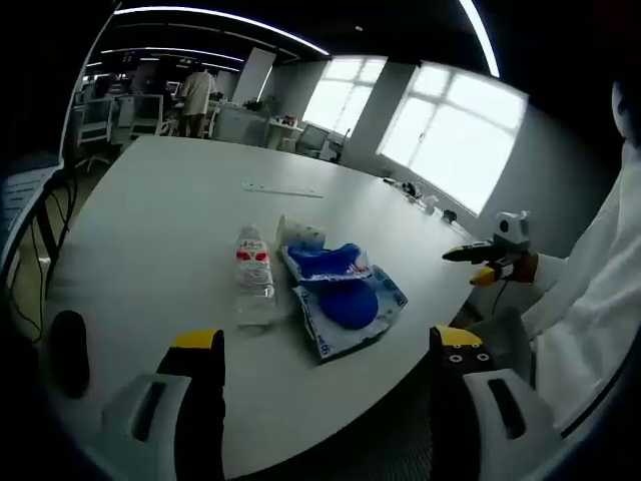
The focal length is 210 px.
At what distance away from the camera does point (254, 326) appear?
0.242m

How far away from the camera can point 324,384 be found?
0.683ft

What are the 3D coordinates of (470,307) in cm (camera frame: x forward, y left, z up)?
(202.1, -172.3, -82.9)

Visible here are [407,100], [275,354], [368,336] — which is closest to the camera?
[275,354]

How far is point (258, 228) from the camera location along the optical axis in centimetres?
42.6

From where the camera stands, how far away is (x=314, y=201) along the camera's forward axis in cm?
67.3

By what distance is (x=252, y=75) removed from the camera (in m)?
4.119

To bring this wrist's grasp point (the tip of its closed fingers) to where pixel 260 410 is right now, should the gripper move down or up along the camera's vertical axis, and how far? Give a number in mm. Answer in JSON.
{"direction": "down", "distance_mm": 125}

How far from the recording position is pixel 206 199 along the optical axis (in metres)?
0.433

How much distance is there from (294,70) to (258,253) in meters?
6.341

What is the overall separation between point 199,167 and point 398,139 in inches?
110.32

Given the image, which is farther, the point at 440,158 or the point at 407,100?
the point at 407,100

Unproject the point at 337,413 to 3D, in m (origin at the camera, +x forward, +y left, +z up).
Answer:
(0.178, -0.011, -0.198)

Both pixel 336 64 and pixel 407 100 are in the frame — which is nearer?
pixel 407 100

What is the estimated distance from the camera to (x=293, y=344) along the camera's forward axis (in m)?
0.243

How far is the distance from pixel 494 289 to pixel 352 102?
12.093 ft

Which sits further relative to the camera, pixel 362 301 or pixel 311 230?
pixel 311 230

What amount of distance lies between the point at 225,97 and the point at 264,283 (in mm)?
6179

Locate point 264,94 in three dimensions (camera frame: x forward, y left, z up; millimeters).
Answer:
(4984, 1834, 4225)

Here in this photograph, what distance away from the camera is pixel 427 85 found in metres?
2.185

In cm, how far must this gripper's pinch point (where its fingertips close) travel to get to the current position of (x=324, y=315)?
17.0

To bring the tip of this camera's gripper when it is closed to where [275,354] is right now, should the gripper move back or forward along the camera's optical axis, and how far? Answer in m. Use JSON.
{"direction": "forward", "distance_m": 0.097}

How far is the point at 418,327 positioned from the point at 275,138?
12.221 feet

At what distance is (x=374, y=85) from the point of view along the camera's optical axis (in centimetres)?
282.4

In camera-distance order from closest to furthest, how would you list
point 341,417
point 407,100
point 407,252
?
point 341,417
point 407,252
point 407,100

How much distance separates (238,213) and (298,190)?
297 millimetres

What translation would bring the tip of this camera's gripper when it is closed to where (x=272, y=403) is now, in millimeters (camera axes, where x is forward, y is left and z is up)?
(42, 54, -123)
